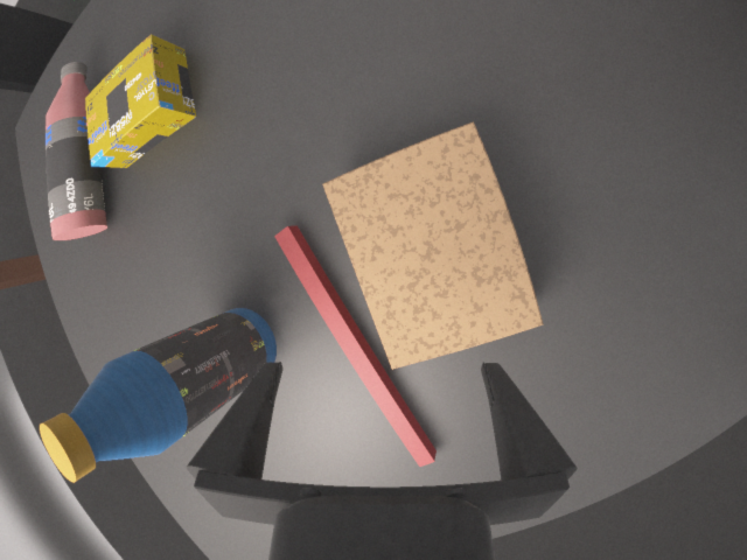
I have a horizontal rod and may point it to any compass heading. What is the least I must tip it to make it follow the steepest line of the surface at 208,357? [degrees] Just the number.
90

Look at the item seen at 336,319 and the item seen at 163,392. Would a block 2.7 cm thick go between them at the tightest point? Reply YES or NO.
YES

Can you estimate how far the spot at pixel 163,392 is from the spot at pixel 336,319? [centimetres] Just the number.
11.3

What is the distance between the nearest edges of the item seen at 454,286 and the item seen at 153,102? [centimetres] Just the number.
14.1

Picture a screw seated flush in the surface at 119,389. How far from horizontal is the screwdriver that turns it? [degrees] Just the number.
24

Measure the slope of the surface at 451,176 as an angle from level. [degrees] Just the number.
0

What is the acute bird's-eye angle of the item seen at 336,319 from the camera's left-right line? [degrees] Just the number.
58

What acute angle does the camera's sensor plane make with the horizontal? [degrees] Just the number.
18

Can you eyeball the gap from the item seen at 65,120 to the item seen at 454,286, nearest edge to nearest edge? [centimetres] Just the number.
23.3

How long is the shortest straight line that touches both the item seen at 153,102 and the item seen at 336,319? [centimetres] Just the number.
12.5

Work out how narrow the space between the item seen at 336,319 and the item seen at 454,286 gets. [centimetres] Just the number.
2.0

